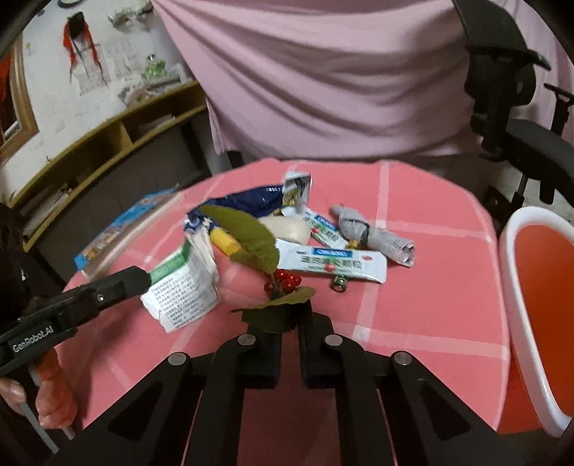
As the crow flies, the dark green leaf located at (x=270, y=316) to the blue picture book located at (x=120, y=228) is 29.9 centimeters.
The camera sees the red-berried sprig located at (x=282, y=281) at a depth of 13.2 centimeters.
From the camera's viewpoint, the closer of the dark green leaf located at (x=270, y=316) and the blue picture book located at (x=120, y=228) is the dark green leaf.
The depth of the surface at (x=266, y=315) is 9.0 centimeters.
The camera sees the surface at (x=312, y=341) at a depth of 7.7 centimeters.
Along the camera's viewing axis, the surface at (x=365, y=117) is 75.5 centimeters out.
